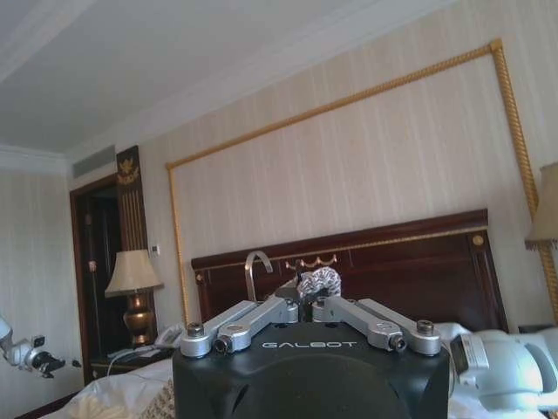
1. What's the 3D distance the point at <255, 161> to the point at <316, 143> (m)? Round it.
0.5 meters
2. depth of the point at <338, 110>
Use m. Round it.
2.1 meters
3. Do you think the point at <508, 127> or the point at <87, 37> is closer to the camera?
the point at <508, 127>
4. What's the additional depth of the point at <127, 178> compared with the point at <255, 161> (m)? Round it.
0.7 meters
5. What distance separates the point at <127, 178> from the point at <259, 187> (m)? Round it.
1.4 meters
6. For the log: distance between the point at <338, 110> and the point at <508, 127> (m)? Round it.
0.9 meters
